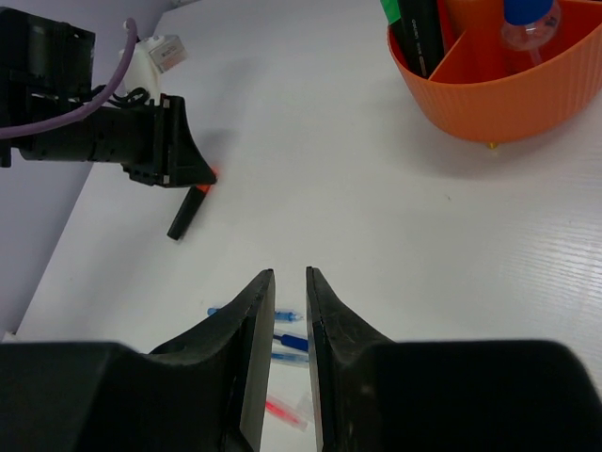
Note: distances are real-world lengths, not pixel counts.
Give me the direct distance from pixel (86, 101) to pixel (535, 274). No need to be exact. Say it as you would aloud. Thirty-nine centimetres
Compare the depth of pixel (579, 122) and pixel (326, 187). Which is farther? Pixel (326, 187)
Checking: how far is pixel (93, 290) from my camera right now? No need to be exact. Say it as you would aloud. Fifty-six centimetres
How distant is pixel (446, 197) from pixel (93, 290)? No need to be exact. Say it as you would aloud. Fifty-two centimetres
